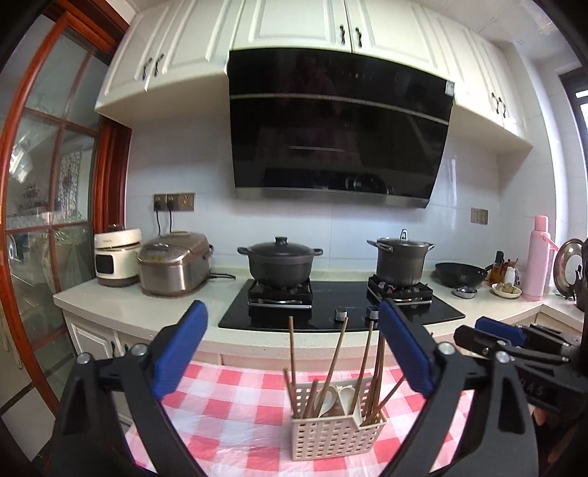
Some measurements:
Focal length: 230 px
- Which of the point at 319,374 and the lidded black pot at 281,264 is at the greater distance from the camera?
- The lidded black pot at 281,264
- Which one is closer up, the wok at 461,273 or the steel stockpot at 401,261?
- The steel stockpot
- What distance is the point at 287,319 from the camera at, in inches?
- 25.2 in
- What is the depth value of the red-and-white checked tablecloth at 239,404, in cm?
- 39.8 cm
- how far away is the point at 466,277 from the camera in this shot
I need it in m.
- 0.835 m
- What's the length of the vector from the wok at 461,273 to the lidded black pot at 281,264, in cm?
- 85.8 cm
